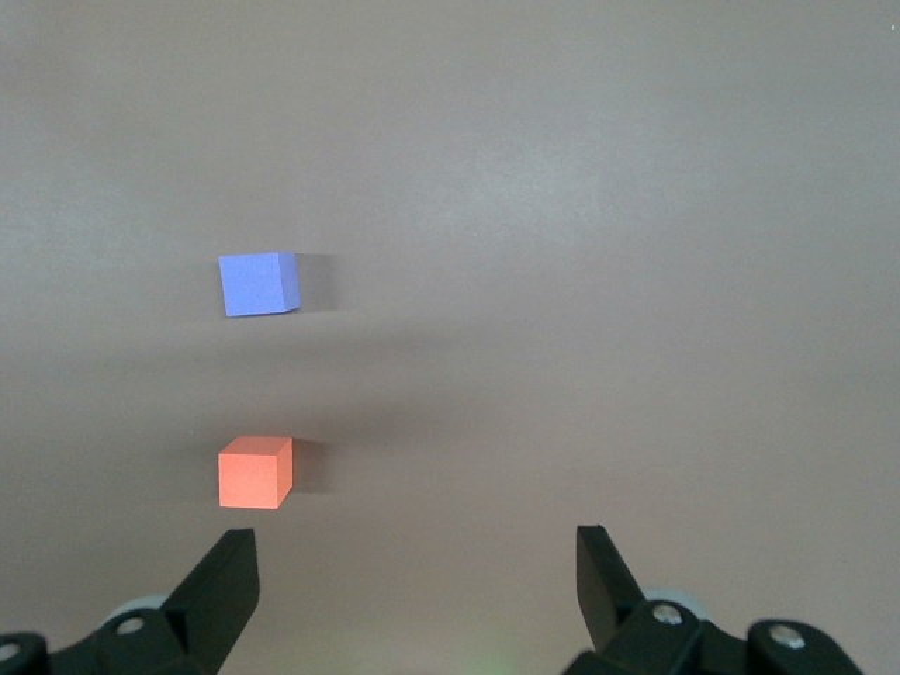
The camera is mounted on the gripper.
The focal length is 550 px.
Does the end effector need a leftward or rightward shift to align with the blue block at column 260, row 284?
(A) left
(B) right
A
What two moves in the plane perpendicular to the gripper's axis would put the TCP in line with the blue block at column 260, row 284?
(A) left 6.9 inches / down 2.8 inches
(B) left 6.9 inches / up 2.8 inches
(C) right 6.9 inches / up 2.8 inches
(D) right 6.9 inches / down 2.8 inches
B
